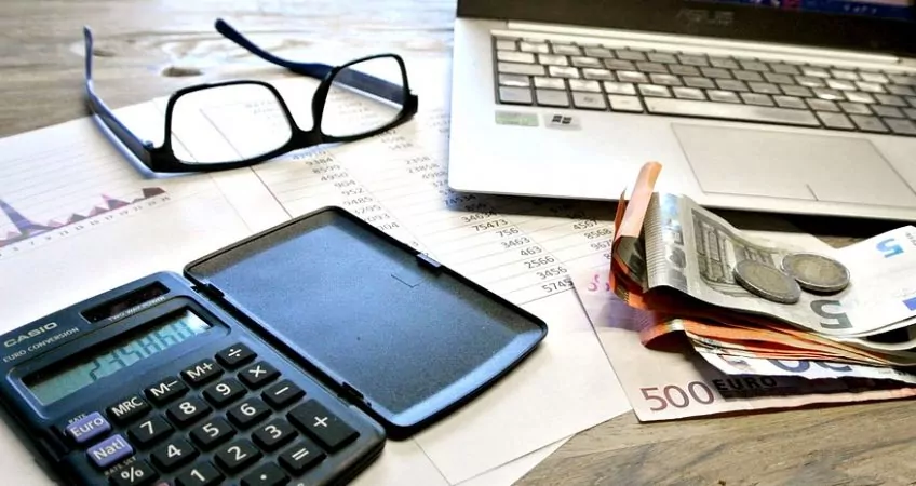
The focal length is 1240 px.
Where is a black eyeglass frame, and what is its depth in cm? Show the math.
Position in the image: (297, 136)
Endpoints: (93, 113), (414, 94)
Size in the image = sqrt((414 - 93)^2 + (113 - 94)^2) = 322 px
Real size: about 13.8 cm
Depth = focal length * real size / size in the image = 1240 * 13.8 / 322 = 53.1 cm
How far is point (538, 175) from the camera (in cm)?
49.8
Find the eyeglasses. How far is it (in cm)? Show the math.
Position in the image: (268, 110)
Endpoints: (106, 126), (414, 94)
Size in the image = sqrt((414 - 106)^2 + (126 - 94)^2) = 310 px
Real size: about 13.9 cm
Depth = focal length * real size / size in the image = 1240 * 13.9 / 310 = 55.6 cm
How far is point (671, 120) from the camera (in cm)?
55.1
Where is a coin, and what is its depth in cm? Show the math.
Position in the image: (817, 272)
Endpoints: (782, 261), (848, 282)
Size in the image = sqrt((848 - 782)^2 + (282 - 261)^2) = 69 px
Real size: about 2.6 cm
Depth = focal length * real size / size in the image = 1240 * 2.6 / 69 = 46.7 cm
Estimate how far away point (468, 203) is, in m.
0.503
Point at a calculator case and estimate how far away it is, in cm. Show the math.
Position in the image: (369, 316)
Endpoints: (207, 255), (509, 368)
Size in the image = sqrt((509 - 207)^2 + (368 - 255)^2) = 322 px
Real size: about 11.2 cm
Depth = focal length * real size / size in the image = 1240 * 11.2 / 322 = 43.1 cm
